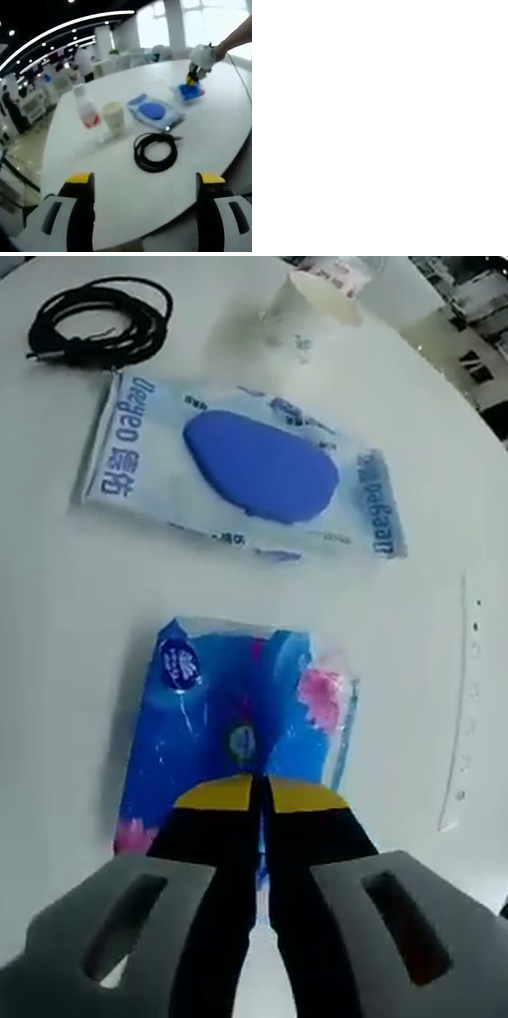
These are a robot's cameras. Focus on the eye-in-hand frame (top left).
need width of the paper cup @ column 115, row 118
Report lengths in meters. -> 0.055 m
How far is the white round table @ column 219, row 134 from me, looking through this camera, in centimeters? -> 28.5 cm
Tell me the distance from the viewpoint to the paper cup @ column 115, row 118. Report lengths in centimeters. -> 30.3 cm
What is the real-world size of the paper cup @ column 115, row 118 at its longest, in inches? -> 4.0 in
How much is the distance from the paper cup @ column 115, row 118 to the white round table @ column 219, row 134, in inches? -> 12.0 in
